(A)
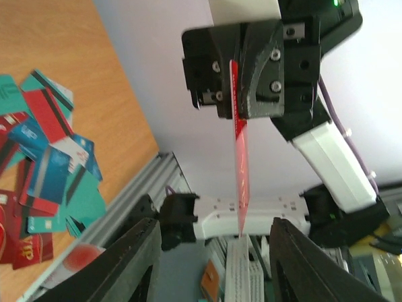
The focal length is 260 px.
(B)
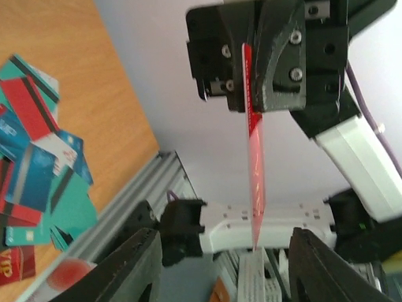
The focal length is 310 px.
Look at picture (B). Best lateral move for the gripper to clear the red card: right.
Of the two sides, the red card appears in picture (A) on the left.
